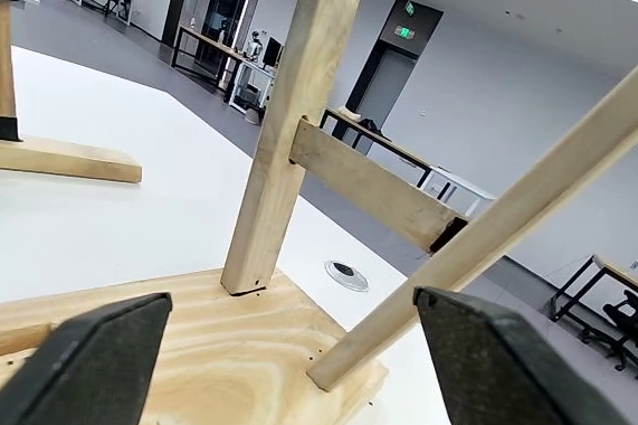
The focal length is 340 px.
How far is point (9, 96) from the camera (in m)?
0.26
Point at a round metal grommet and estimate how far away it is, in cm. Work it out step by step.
Pixel: (346, 275)
Opposite edges: (325, 265), (367, 286)
Size in pixels = √((367 − 325)² + (286 − 265)²) = 47 px
Real size ≈ 5.4 cm
Depth = focal length × real size / size in pixels = 340 × 5.4 / 47 = 39.1 cm
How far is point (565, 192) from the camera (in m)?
0.12
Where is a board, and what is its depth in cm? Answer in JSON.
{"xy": [235, 417], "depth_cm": 15.3}
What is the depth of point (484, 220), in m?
0.14
